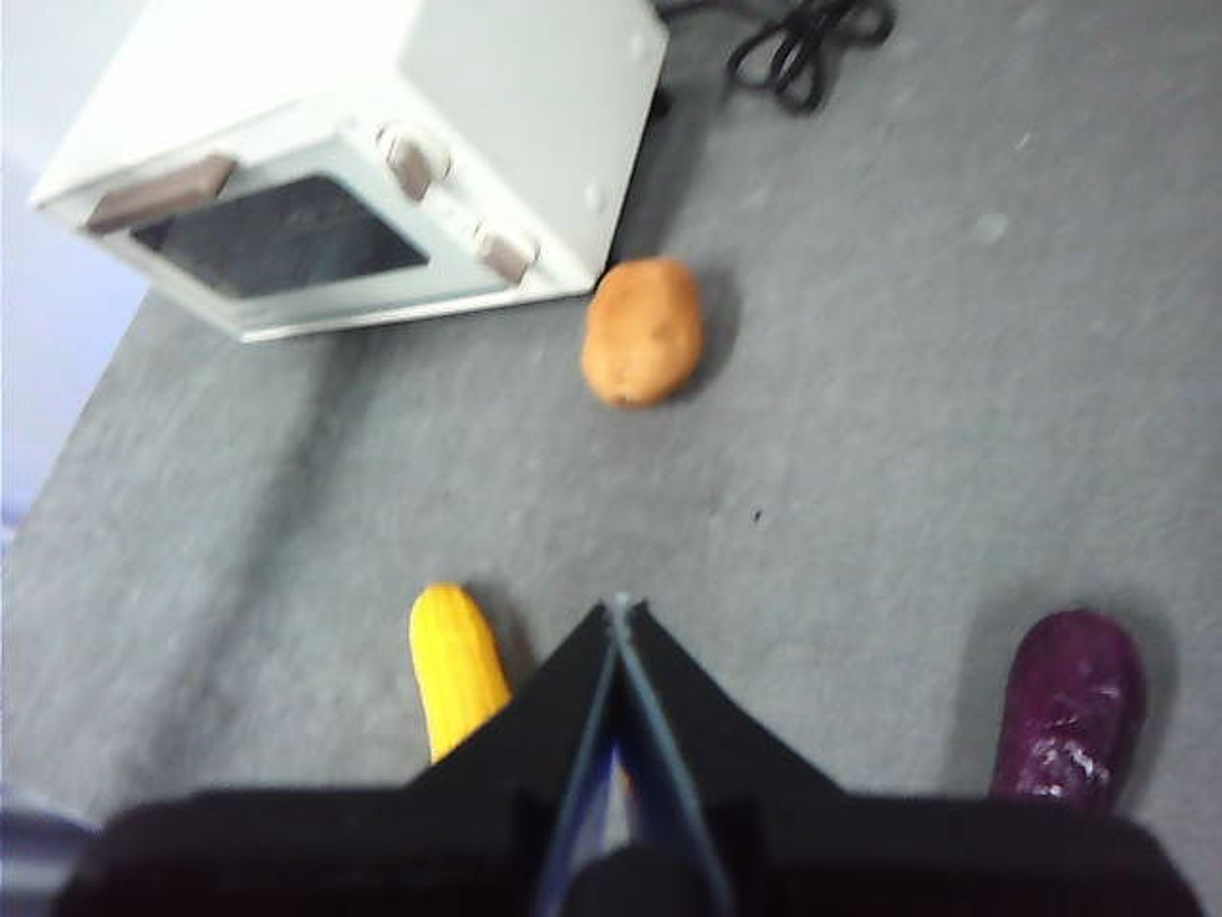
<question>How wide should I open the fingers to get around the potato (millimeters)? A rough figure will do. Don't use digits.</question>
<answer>sixty-four millimetres</answer>
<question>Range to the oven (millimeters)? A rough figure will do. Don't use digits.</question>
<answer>four hundred thirty-four millimetres</answer>
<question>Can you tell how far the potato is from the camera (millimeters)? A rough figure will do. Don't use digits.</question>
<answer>four hundred forty-one millimetres</answer>
